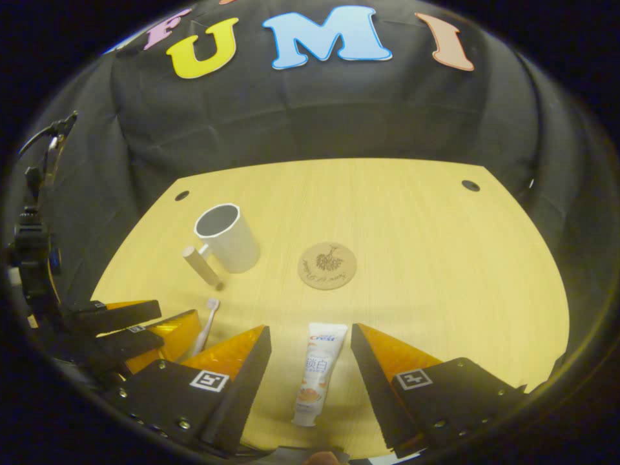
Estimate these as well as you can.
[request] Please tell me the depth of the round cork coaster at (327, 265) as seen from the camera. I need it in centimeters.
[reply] Roughly 33.2 centimeters.
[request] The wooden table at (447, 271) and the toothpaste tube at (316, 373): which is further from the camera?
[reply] I think the wooden table.
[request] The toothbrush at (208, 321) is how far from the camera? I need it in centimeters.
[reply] I'd estimate 26.6 centimeters.
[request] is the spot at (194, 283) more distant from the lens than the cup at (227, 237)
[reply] Yes
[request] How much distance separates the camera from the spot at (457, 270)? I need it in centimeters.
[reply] 27.4 centimeters or so.
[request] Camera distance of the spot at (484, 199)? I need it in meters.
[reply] The spot at (484, 199) sits about 0.389 meters away.
